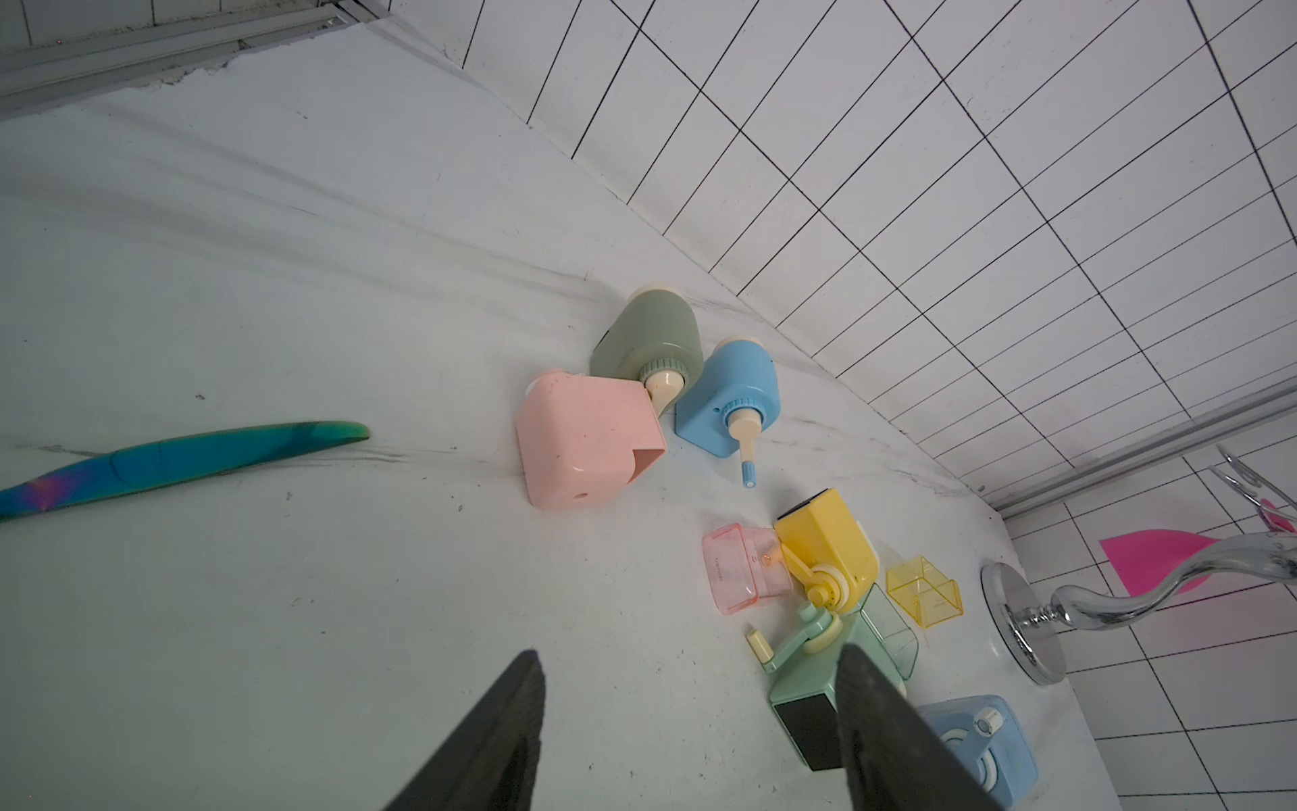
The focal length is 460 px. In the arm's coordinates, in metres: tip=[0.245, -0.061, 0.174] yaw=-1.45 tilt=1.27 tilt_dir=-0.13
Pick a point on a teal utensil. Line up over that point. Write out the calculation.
Teal utensil: at (182, 460)
Spot straight below the gripper: (432, 744)
Offset right in the picture ≈ -0.123 m
Offset up in the picture ≈ 0.077 m
Picture right, in the arm's axes = (cos(yaw), sin(yaw)) = (cos(-1.45), sin(-1.45)) = (0.121, -0.993)
Picture up, in the arm's axes = (-sin(yaw), cos(yaw)) = (0.993, 0.121)
Move = offset right * picture right + offset up * picture up = -0.123 * (0.121, -0.993) + 0.077 * (0.993, 0.121) = (0.062, 0.131) m
New position = tip + move = (0.245, -0.061) + (0.062, 0.131) = (0.307, 0.070) m
Length of the move = sqrt(0.062^2 + 0.131^2) = 0.145 m
Lined up before moving (within 0.02 m)? 0.145 >= 0.02, so no
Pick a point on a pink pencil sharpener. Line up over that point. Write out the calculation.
Pink pencil sharpener: at (586, 439)
Spot straight below the gripper: (432, 744)
Offset right in the picture ≈ 0.023 m
Offset up in the picture ≈ 0.126 m
Picture right, in the arm's axes = (cos(yaw), sin(yaw)) = (cos(-1.45), sin(-1.45)) = (0.121, -0.993)
Picture up, in the arm's axes = (-sin(yaw), cos(yaw)) = (0.993, 0.121)
Move = offset right * picture right + offset up * picture up = 0.023 * (0.121, -0.993) + 0.126 * (0.993, 0.121) = (0.128, -0.008) m
New position = tip + move = (0.245, -0.061) + (0.128, -0.008) = (0.373, -0.069) m
Length of the move = sqrt(0.128^2 + (-0.008)^2) = 0.128 m
Lined up before moving (within 0.02 m)? 0.128 >= 0.02, so no
